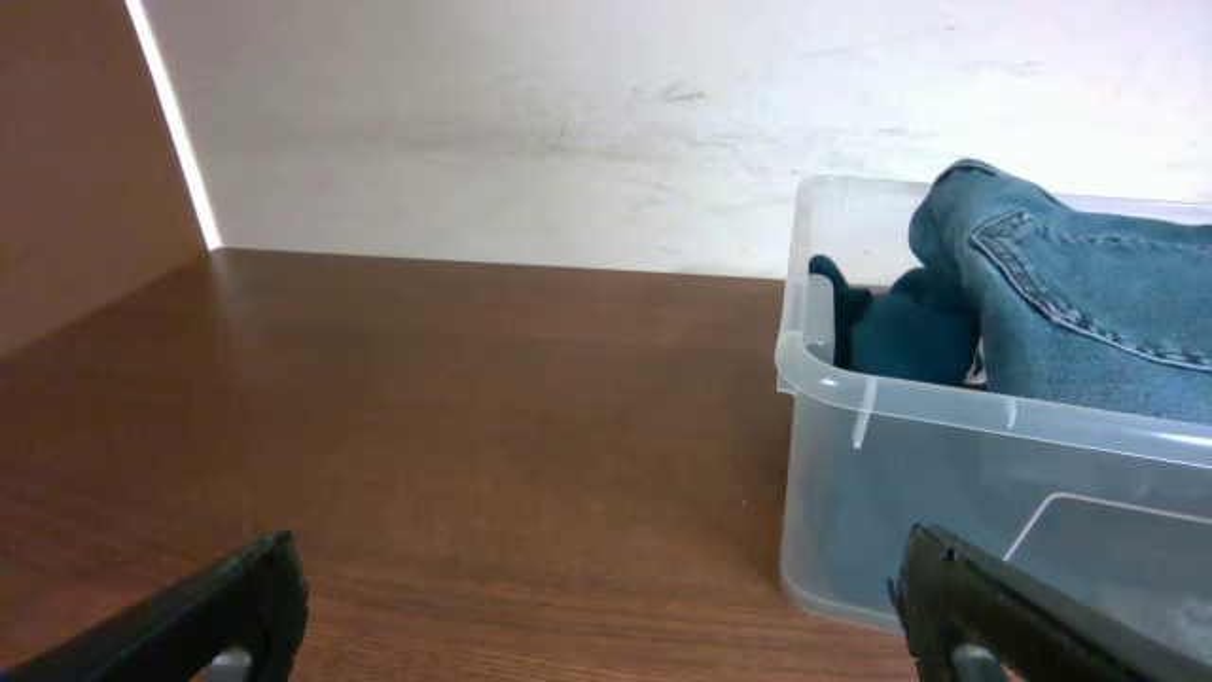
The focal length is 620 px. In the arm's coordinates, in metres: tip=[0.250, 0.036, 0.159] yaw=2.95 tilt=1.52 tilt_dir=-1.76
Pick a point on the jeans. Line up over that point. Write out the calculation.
Jeans: at (1080, 285)
Spot straight below the gripper: below the image
Error right in the image ≈ 0.208 m
Error up in the image ≈ 0.183 m
Image right, in the arm's axes = (cos(yaw), sin(yaw)) = (cos(2.95), sin(2.95)) = (-0.982, 0.190)
Image up, in the arm's axes = (-sin(yaw), cos(yaw)) = (-0.190, -0.982)
Move = error right × image right + error up × image up = 0.208 × (-0.982, 0.190) + 0.183 × (-0.190, -0.982) = (-0.239, -0.140) m
New position = tip + move = (0.250, 0.036) + (-0.239, -0.140) = (0.011, -0.104) m
Distance to move = √((-0.239)² + (-0.140)²) = 0.277 m
Lined up to begin with (within 0.02 m)? 0.277 ≥ 0.02, so no
